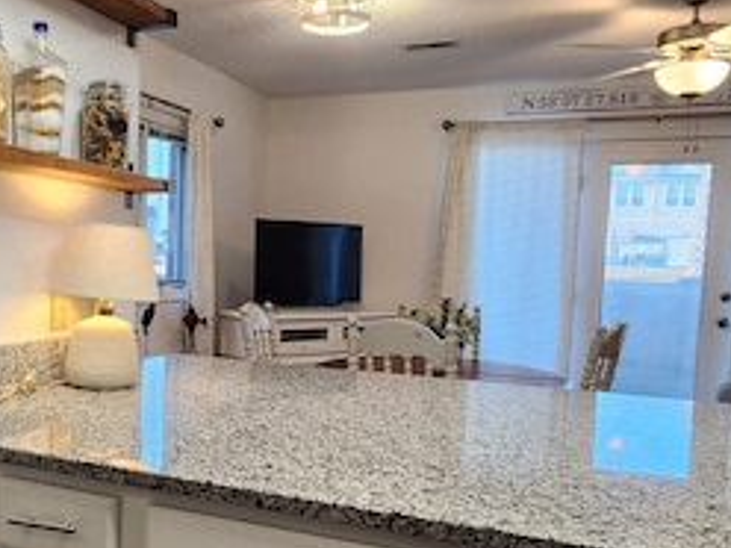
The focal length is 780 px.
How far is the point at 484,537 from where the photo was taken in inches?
39.3

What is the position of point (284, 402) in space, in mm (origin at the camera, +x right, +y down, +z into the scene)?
(-188, 287, 1715)

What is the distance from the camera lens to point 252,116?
213 inches

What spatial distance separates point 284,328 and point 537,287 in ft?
5.48

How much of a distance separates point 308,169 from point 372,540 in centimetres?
474

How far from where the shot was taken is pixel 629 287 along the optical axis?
16.9 ft

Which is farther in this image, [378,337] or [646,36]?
[646,36]

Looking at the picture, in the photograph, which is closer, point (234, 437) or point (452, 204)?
point (234, 437)

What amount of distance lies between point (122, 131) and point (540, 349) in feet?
12.5

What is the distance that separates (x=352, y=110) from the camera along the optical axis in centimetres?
556

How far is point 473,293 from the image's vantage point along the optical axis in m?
5.30

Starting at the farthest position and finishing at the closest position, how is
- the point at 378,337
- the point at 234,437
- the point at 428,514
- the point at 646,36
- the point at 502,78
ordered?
the point at 502,78
the point at 646,36
the point at 378,337
the point at 234,437
the point at 428,514

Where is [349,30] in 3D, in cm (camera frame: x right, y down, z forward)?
(-10, -104, 345)

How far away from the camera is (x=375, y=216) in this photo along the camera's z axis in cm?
554

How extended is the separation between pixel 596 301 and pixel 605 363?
5.78 feet

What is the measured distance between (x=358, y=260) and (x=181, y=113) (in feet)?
5.46

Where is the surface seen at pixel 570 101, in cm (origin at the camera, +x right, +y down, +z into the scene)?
(121, -106, 519)

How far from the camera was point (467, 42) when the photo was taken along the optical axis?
423 cm

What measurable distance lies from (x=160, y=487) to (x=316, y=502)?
0.25m

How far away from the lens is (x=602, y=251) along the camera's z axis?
17.0 ft

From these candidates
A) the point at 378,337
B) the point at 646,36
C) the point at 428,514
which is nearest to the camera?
the point at 428,514

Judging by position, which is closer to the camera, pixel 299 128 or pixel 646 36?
pixel 646 36

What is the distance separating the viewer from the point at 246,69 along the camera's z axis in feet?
15.7
